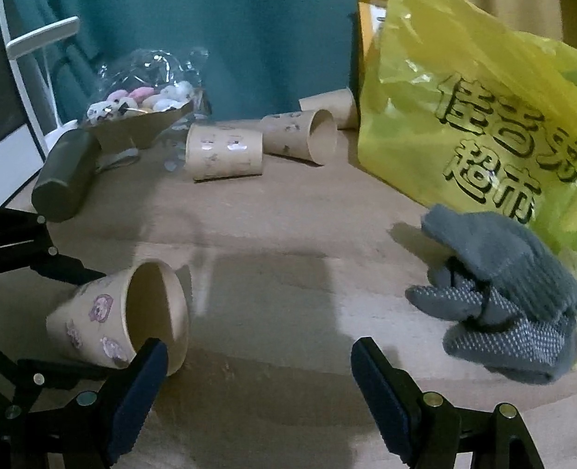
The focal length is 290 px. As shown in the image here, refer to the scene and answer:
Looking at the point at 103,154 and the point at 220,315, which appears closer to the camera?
the point at 220,315

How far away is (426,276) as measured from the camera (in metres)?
0.206

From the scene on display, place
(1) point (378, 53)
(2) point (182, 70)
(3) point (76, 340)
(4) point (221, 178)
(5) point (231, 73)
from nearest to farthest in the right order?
(3) point (76, 340), (1) point (378, 53), (4) point (221, 178), (2) point (182, 70), (5) point (231, 73)

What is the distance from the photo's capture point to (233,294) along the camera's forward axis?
0.204 meters

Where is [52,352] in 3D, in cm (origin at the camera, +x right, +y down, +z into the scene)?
(-19.0, 9.2, 15.9)

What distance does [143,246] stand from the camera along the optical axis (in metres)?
0.250

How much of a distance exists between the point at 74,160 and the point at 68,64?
32.5 cm

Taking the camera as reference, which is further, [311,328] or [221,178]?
[221,178]

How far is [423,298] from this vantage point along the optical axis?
6.96 inches

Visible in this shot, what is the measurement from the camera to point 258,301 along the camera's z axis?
7.82 inches

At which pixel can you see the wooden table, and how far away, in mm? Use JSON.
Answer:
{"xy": [286, 293], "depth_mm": 202}

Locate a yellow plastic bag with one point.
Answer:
[487,112]

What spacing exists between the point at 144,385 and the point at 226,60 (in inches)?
21.13

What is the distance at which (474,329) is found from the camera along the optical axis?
0.148m

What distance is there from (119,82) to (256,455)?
1.913 feet

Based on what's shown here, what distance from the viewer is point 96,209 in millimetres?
315

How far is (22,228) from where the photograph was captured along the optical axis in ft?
0.430

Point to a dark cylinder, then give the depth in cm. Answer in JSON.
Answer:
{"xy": [65, 177], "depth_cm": 27.9}

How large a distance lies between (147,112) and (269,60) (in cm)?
22.7

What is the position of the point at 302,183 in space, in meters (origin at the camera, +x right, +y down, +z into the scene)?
(0.016, -0.056, 0.315)
